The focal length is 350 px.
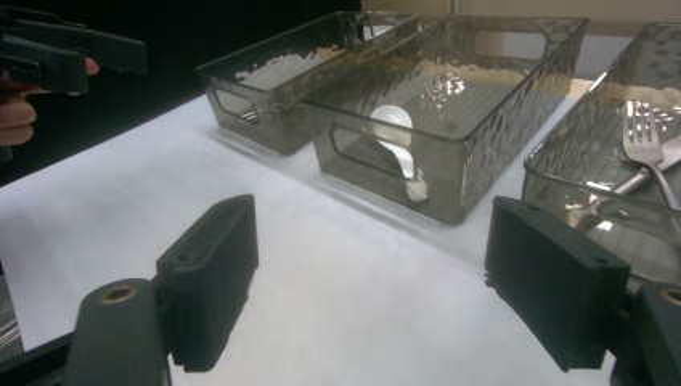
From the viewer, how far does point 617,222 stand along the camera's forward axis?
0.545ft

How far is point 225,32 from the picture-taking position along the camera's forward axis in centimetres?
64.1

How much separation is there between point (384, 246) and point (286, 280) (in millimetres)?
76

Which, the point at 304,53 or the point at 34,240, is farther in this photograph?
the point at 304,53

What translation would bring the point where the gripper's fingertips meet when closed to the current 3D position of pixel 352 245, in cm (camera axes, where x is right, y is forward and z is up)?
(0.1, 15.4, -3.3)

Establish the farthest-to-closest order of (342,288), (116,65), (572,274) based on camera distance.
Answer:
(116,65), (342,288), (572,274)

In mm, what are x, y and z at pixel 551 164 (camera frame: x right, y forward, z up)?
(138, 226, 18)

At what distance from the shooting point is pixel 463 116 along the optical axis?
0.38 meters

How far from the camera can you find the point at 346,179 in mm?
323

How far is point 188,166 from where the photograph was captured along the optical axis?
399mm

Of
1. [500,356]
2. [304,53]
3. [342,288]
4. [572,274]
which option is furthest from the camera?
[304,53]

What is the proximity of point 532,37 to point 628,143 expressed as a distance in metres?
0.17

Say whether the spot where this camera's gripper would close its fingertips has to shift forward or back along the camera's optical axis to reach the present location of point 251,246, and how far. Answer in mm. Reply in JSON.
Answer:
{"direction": "back", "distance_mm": 31}

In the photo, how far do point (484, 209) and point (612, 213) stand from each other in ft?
0.35

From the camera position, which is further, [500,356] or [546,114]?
[546,114]

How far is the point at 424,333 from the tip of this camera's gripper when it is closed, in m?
0.13

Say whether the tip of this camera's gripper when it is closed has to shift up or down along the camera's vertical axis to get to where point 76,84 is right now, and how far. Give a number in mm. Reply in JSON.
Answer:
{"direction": "up", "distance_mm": 73}

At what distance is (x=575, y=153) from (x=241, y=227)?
11.19 inches

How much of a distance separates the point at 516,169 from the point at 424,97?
16.8cm

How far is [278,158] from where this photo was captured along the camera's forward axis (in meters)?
0.38

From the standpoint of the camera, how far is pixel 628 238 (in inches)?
6.57

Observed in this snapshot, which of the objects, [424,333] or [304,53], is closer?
[424,333]

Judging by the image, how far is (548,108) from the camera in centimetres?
33.9

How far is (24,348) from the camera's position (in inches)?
9.59

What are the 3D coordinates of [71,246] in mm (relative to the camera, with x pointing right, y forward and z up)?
(-249, 321, -50)

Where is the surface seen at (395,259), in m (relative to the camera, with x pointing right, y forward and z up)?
(0.040, 0.249, -0.047)

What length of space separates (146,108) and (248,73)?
0.22 meters
